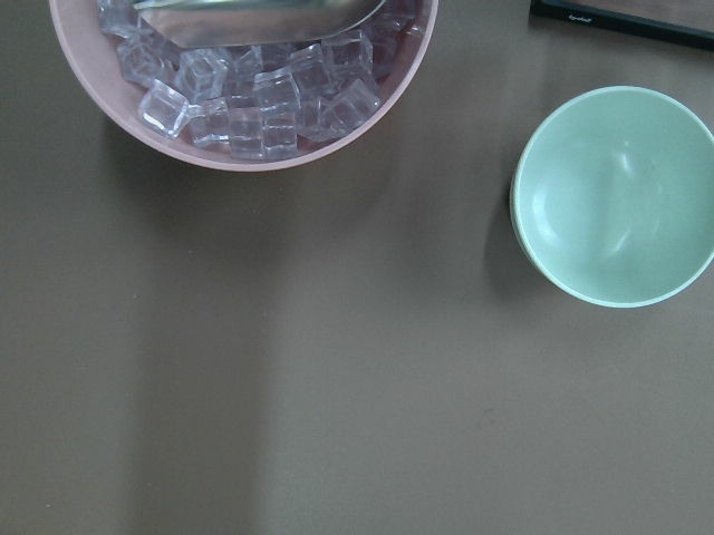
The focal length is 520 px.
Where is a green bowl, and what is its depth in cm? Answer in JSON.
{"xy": [614, 184], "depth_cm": 36.2}
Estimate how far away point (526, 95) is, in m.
0.368
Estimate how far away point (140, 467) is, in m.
0.358
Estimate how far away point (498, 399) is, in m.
0.369
